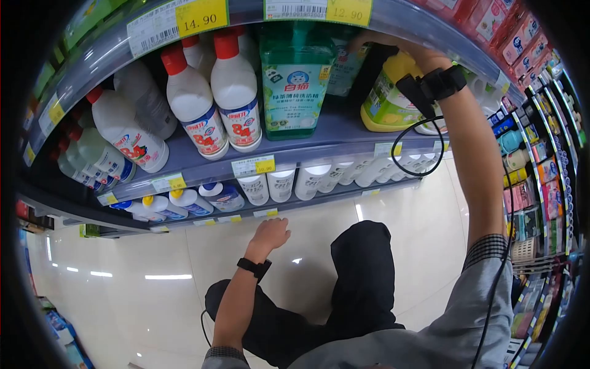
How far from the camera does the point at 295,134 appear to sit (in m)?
0.354

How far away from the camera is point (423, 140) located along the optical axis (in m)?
0.448

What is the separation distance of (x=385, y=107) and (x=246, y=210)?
1.669 ft

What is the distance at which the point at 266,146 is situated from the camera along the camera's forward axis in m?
0.353

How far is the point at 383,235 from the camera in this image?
48.1 cm

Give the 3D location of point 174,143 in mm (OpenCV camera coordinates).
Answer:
(-276, -101, 324)

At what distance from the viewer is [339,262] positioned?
47.9 cm

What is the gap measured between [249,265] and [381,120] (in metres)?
0.418

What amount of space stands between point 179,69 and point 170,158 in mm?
231

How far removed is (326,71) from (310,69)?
2.2 cm

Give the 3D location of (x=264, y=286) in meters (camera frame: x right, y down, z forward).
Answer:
(-0.161, 0.387, 0.687)

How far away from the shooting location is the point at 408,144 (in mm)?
450

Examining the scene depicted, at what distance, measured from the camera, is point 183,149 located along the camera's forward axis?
0.326 metres

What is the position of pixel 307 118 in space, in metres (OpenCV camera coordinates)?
(0.006, -0.121, 0.302)

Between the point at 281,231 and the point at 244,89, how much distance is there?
1.167 ft

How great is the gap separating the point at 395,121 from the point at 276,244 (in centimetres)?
38.2

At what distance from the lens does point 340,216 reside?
839mm

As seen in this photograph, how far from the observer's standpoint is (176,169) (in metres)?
0.323
